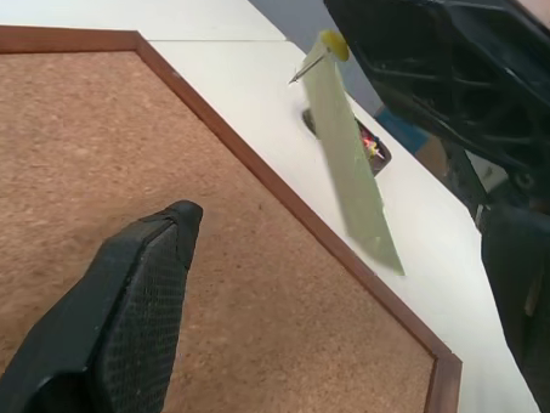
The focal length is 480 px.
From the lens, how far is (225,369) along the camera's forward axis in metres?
0.18

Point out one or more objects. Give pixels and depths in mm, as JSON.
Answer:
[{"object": "green note", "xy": [356, 173], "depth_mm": 104}, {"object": "yellow-headed pushpin", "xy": [329, 44], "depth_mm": 90}]

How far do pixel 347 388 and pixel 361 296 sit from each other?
2.64 inches

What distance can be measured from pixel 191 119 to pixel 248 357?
6.14 inches

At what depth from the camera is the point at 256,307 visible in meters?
0.22

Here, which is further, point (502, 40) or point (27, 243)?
point (27, 243)

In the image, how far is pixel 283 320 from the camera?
0.22m

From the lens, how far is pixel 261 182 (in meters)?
0.30

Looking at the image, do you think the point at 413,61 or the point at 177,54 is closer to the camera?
the point at 413,61

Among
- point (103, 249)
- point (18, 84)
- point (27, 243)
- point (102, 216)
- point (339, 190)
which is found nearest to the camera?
point (103, 249)

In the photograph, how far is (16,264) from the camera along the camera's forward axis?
0.530ft

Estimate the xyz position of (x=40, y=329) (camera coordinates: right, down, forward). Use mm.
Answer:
(-30, 16, 62)

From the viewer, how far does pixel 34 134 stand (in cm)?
20.6

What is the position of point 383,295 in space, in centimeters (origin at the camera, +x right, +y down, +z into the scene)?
(6.4, 5.3, 28.5)

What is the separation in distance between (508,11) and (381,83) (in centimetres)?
2.6

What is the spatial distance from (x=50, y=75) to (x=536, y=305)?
23.7 centimetres

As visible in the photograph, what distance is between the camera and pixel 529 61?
0.09m

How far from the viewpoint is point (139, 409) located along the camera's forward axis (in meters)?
0.07
